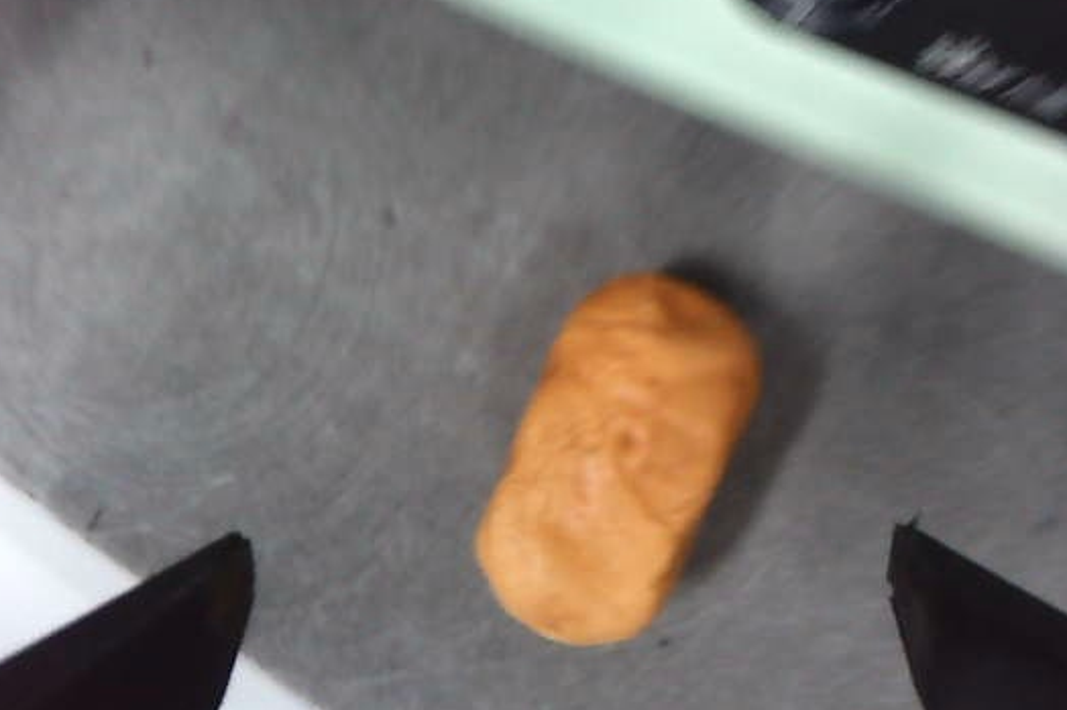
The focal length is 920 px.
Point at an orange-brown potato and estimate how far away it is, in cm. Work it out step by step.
Pixel: (646, 393)
Opposite edges: (539, 631), (692, 287)
Apparent size = √((692 − 539)² + (631 − 287)²) = 376 px
Real size ≈ 9.0 cm
Distance from the camera = focal length × real size ÷ apparent size = 920 × 9.0 ÷ 376 = 22.0 cm
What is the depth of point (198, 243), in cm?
30.3
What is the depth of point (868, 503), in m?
0.24
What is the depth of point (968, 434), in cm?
23.0
